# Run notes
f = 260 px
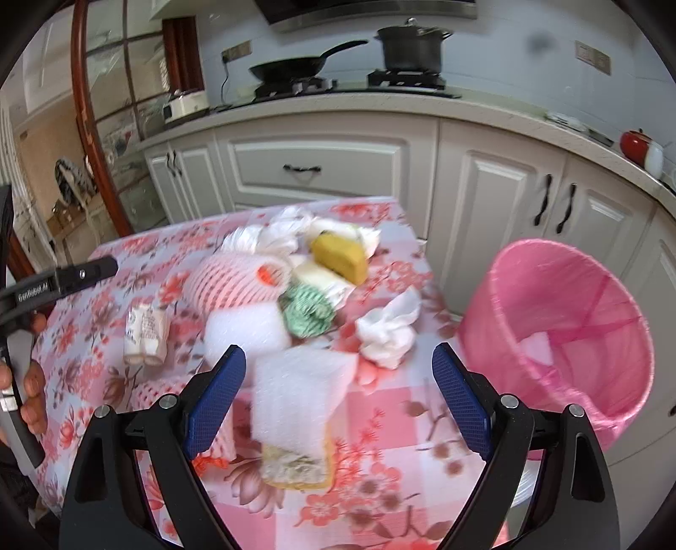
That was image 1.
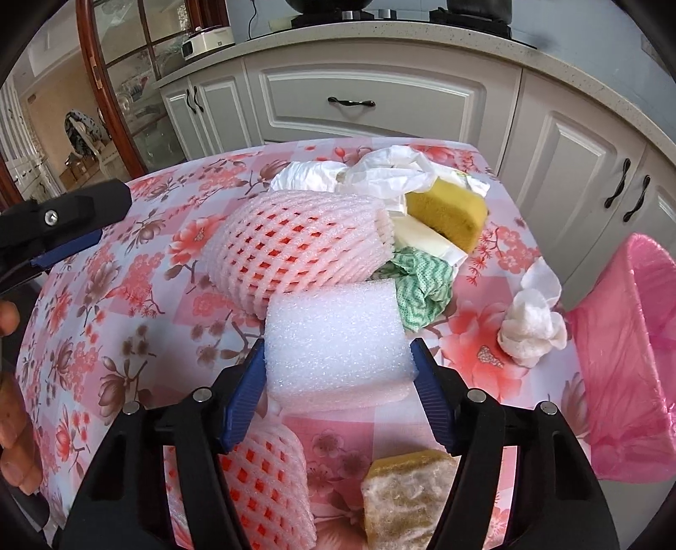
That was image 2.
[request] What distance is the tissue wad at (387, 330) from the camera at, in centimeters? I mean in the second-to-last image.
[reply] 21.0
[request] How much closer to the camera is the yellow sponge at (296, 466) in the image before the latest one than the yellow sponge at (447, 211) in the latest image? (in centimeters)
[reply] 3.5
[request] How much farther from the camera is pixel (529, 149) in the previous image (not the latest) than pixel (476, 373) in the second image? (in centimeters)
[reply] 22.9
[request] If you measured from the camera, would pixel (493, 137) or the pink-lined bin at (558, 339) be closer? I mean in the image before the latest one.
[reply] pink-lined bin at (558, 339)
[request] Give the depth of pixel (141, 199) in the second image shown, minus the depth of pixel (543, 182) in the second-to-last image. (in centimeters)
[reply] -6.6
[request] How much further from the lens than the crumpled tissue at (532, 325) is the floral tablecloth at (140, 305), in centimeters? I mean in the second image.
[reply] 8.7
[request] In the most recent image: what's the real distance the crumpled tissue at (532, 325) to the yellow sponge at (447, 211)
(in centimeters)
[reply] 10.4
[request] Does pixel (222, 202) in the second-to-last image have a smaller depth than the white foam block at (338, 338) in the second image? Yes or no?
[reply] no
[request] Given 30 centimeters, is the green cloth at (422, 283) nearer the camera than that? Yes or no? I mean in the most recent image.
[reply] yes
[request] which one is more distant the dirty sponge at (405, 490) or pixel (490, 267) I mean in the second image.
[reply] pixel (490, 267)
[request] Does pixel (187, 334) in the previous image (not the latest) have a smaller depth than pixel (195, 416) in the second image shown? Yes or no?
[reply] no
